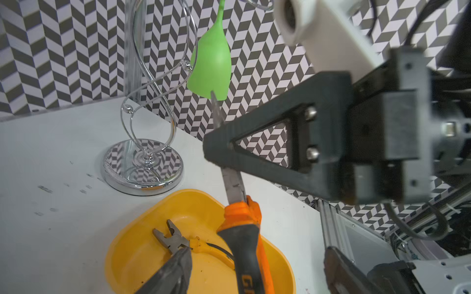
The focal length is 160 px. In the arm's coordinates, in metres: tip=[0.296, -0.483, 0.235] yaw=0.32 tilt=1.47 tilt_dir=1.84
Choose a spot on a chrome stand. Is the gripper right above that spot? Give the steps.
Chrome stand: at (142, 165)
Spot straight below the gripper: (250, 251)
Offset right in the picture ~ -0.159 m
Offset up in the picture ~ 0.224 m
Picture right, in the arm's axes = (cos(yaw), sin(yaw)) = (cos(0.32), sin(0.32)) = (0.949, 0.315)
Picture up, in the arm's axes = (-sin(yaw), cos(yaw)) = (-0.315, 0.949)
Move = offset right * picture right + offset up * picture up = -0.159 * (0.949, 0.315) + 0.224 * (-0.315, 0.949) = (-0.221, 0.162) m
New position = tip + move = (0.296, -0.483) + (-0.221, 0.162) = (0.075, -0.321) m
Distance to move = sqrt((-0.221)**2 + 0.162**2) = 0.274 m
Lined up (within 0.02 m)? 0.274 >= 0.02, so no
